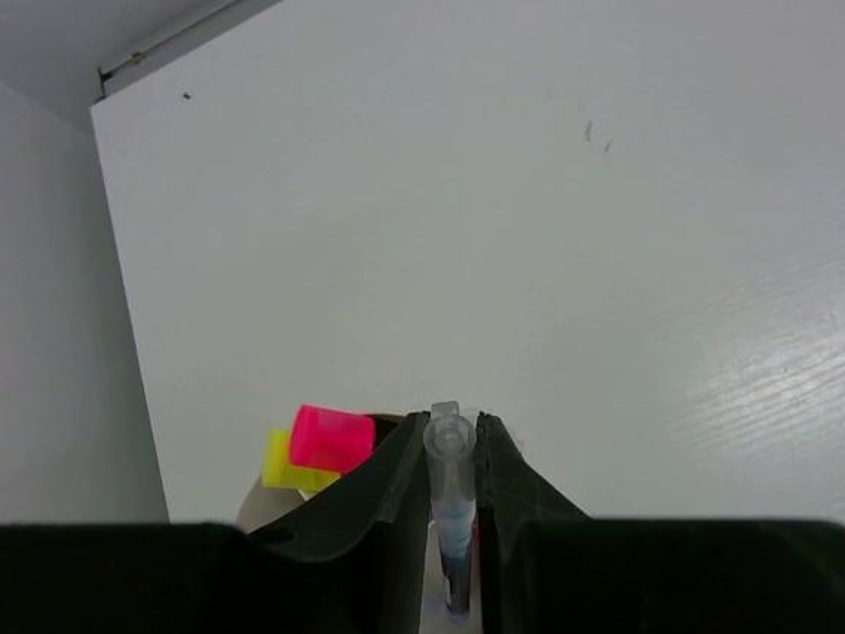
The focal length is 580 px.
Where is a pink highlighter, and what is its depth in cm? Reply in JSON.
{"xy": [330, 438], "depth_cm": 24.4}
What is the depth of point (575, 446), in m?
0.328
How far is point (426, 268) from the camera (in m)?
0.372
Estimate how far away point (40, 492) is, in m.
0.401
